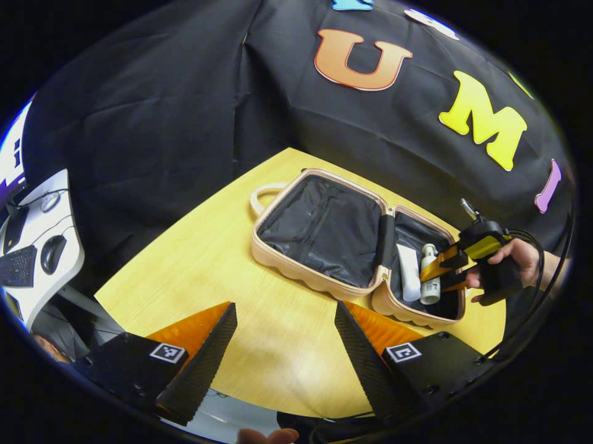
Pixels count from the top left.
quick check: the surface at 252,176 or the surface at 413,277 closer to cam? The surface at 413,277.
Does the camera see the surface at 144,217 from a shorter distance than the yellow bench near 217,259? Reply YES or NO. NO.
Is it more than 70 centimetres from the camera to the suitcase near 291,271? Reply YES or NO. NO.
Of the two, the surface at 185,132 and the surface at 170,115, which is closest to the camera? The surface at 170,115.
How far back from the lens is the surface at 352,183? 47.0 centimetres.
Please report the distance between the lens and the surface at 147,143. 43.1 centimetres.
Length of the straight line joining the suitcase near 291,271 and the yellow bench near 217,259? 13.3 centimetres.
